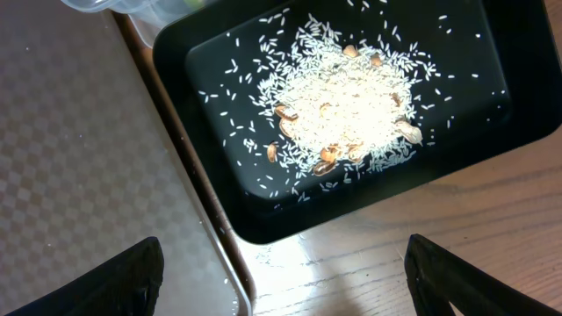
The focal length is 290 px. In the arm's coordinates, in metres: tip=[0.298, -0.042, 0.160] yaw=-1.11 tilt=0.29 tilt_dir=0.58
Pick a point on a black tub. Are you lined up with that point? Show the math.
Black tub: pixel (502, 106)
Where the gripper would land: (285, 169)
Gap right in the image ≈ 0.189 m
Gap up in the image ≈ 0.058 m
Image right, in the arm's axes = (cos(yaw), sin(yaw)) = (cos(-1.11), sin(-1.11)) = (0.445, -0.896)
Image up, in the arm's axes = (-sin(yaw), cos(yaw)) = (0.896, 0.445)
Move = gap right × image right + gap up × image up = 0.189 × (0.445, -0.896) + 0.058 × (0.896, 0.445) = (0.136, -0.144) m
New position = tip + move = (0.298, -0.042) + (0.136, -0.144) = (0.434, -0.186) m
Distance to move = √(0.136² + (-0.144)²) = 0.198 m
Lined up (within 0.02 m)? 0.198 ≥ 0.02, so no
